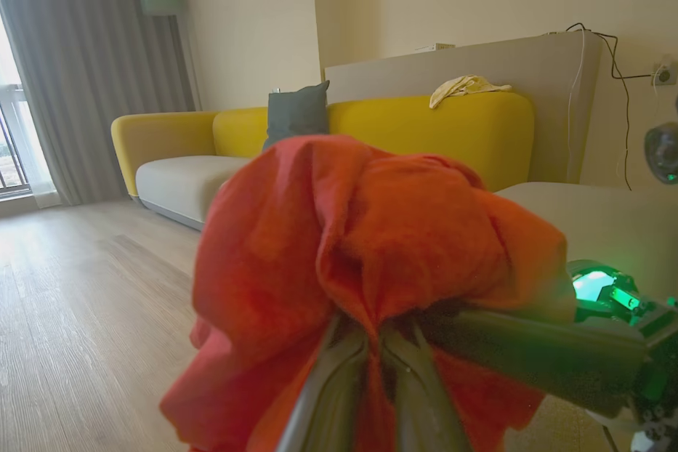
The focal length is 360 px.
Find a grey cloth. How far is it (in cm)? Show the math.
Position in the image: (97, 51)
Edge pixels: (30, 106), (184, 65)
Apparent span = sqrt((184 - 30)^2 + (106 - 65)^2) = 159 px
Real span ≈ 117.8 cm
Depth = focal length * real span / apparent span = 360 * 117.8 / 159 = 266.7 cm
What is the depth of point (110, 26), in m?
2.639
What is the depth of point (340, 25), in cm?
221.3
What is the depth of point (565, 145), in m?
1.409
